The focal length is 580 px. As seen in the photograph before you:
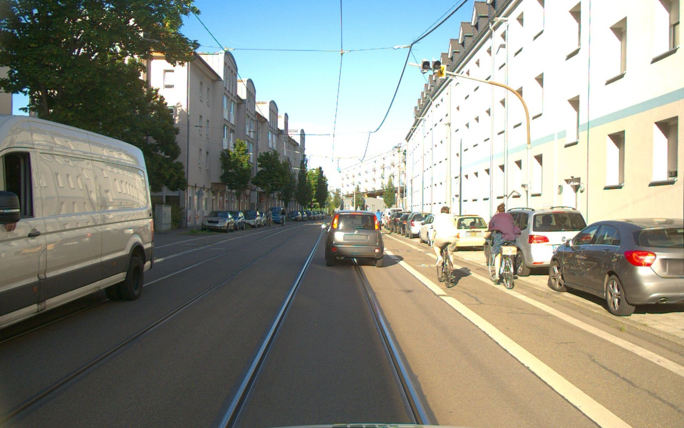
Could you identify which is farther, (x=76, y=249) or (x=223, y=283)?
(x=223, y=283)

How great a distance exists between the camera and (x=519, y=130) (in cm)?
2566

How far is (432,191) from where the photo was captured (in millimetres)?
48913

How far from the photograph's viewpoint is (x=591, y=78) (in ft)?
60.8

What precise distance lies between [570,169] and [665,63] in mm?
6113

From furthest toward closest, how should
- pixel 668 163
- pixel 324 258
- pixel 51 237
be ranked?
1. pixel 324 258
2. pixel 668 163
3. pixel 51 237

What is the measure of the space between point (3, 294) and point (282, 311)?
12.9ft

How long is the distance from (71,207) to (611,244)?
26.9 feet

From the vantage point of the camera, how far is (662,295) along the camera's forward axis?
848cm

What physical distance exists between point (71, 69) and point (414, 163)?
53071 mm

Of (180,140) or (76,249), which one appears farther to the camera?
(180,140)

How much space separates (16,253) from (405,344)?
4354 millimetres

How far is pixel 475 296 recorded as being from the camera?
11.1 metres

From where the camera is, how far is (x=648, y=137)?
1508 cm

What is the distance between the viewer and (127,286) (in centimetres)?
988

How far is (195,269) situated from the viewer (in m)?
14.8

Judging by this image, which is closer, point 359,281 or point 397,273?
point 359,281

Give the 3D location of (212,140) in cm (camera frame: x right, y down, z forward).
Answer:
(-1236, -610, 5252)

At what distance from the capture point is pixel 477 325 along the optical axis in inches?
319

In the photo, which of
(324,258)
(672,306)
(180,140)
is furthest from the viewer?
(180,140)

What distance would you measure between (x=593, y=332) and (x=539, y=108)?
57.1 ft

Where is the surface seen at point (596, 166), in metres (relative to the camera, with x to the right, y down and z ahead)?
(7.86, -1.32, 18.16)

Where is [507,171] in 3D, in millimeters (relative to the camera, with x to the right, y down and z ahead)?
(7494, -1772, 26987)
